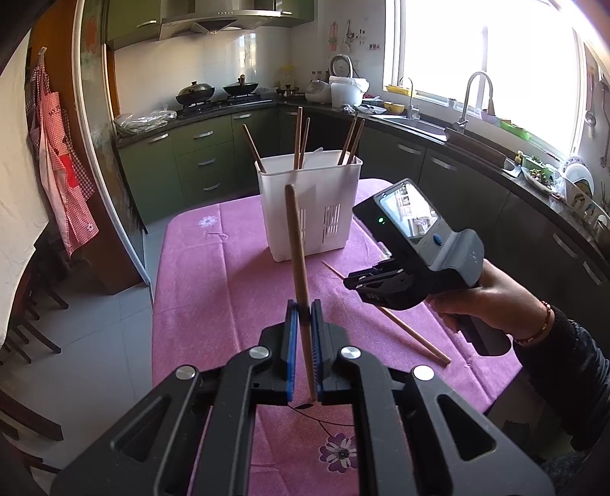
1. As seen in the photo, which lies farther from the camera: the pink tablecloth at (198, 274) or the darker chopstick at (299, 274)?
pink tablecloth
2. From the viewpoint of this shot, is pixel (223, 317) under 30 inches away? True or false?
true
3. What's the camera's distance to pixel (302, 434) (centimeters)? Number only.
19.1
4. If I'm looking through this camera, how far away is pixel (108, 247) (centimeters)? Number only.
95.7
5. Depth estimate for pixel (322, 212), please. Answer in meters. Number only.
0.338
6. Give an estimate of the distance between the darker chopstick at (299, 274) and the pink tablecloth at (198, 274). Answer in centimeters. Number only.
28.5
